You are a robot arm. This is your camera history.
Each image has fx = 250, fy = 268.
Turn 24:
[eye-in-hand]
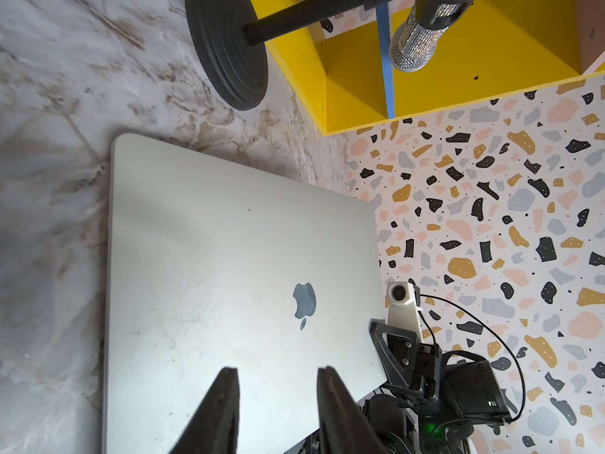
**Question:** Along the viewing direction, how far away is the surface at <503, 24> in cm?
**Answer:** The depth is 45.5 centimeters.

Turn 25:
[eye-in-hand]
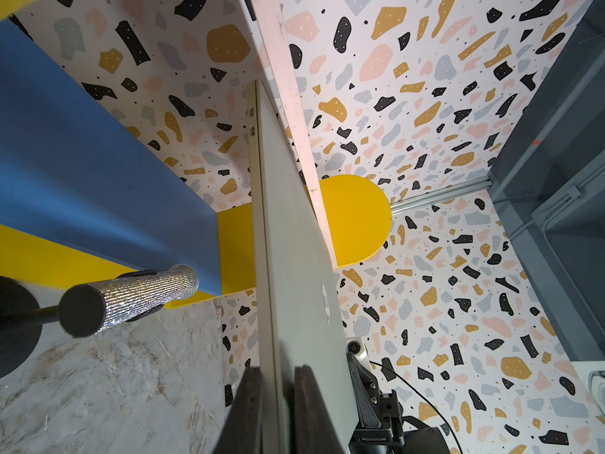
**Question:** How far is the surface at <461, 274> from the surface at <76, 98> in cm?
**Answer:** Best guess: 95.8 centimeters.

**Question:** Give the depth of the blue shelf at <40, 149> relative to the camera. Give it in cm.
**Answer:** Around 23.9 centimeters.

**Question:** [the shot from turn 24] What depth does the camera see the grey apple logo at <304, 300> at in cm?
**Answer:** Maybe 23.9 centimeters.

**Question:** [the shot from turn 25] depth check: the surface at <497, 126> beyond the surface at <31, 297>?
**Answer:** Yes

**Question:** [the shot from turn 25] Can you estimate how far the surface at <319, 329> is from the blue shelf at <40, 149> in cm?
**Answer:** It comes to 31.9 centimeters.

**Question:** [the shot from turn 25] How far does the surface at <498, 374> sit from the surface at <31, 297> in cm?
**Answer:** Around 100.1 centimeters, point to point.

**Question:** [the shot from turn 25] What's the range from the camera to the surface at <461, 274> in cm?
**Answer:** Maybe 81.0 centimeters.

